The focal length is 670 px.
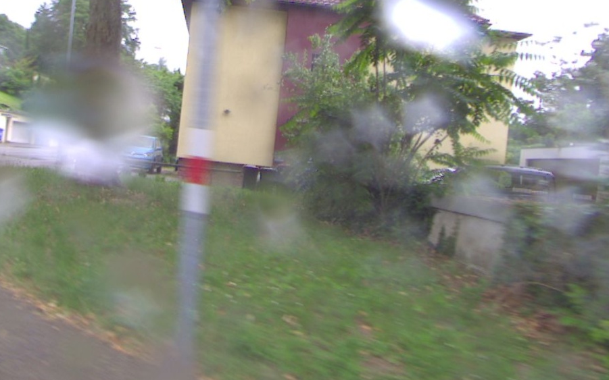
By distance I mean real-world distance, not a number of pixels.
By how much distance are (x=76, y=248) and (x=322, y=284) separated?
2639 millimetres

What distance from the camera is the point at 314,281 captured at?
7088mm

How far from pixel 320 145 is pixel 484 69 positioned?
3330mm

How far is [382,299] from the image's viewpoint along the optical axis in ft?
21.4

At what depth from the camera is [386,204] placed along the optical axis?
12763mm

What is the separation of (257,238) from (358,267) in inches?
67.9

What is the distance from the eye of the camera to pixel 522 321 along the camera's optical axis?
6.57m

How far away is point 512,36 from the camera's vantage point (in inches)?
467

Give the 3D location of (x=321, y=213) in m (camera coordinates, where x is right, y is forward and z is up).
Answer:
(0.31, 14.38, -0.48)

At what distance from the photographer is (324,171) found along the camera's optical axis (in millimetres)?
12371

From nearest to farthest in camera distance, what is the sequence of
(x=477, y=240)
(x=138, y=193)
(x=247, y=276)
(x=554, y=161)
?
(x=247, y=276)
(x=477, y=240)
(x=138, y=193)
(x=554, y=161)

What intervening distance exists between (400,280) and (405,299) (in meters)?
0.77

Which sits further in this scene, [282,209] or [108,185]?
[282,209]

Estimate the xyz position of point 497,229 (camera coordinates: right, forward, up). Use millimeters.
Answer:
(2302, 8659, -448)

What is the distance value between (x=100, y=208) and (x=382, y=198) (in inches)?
197

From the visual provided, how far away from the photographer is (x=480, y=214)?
9102mm

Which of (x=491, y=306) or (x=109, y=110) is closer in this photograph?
(x=491, y=306)

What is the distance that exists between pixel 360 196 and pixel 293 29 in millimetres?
13823

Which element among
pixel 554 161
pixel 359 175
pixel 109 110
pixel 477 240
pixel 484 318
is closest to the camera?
pixel 484 318

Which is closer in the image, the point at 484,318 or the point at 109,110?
the point at 484,318

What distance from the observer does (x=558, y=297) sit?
6.69 metres

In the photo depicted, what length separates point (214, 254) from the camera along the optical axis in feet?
25.1

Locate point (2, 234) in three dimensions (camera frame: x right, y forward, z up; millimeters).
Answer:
(-3524, 7398, -515)
